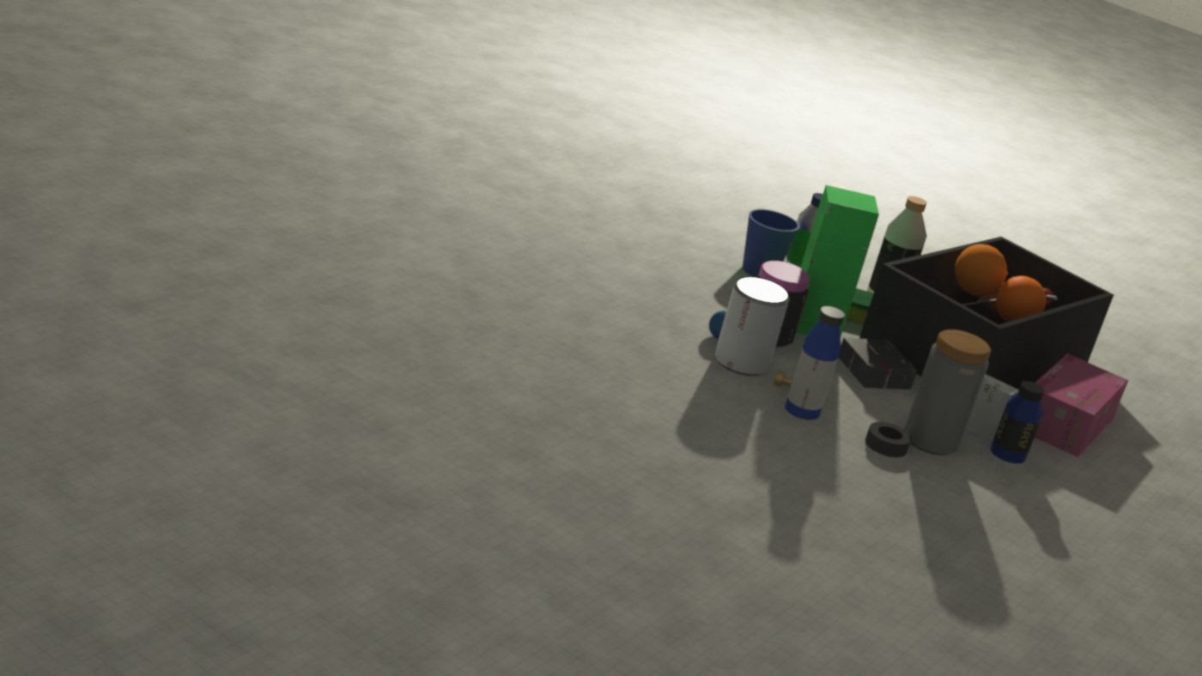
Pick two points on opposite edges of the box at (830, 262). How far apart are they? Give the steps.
Actual span ≈ 8.0 cm
Opposite edges: (804, 254), (860, 271)
Span in the image = √((860 − 804)² + (271 − 254)²) = 59 px
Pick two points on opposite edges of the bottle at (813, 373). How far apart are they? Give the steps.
Actual span ≈ 15.0 cm
Opposite edges: (800, 418), (833, 308)
Span in the image = √((833 − 800)² + (418 − 308)²) = 115 px
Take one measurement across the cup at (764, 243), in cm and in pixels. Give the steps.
Actual span ≈ 6.6 cm
Opposite edges: (745, 241), (790, 247)
Span in the image = √((790 − 745)² + (247 − 241)²) = 45 px
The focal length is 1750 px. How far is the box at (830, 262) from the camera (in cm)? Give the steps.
Depth = focal length × actual span ÷ span in the image = 1750 × 8.0 ÷ 59 = 237.3 cm
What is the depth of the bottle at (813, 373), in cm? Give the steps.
Depth = focal length × actual span ÷ span in the image = 1750 × 15.0 ÷ 115 = 228.3 cm
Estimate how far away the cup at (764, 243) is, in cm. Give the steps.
Depth = focal length × actual span ÷ span in the image = 1750 × 6.6 ÷ 45 = 256.7 cm
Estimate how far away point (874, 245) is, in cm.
280.7
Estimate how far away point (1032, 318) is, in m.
2.35
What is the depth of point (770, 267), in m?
2.37
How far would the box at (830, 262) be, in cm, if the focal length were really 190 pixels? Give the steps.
Depth = focal length × actual span ÷ span in the image = 190 × 8.0 ÷ 59 = 25.8 cm
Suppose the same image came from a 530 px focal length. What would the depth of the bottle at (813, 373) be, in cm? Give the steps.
Depth = focal length × actual span ÷ span in the image = 530 × 15.0 ÷ 115 = 69.1 cm
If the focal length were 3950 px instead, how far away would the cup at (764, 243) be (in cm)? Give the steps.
Depth = focal length × actual span ÷ span in the image = 3950 × 6.6 ÷ 45 = 579.3 cm
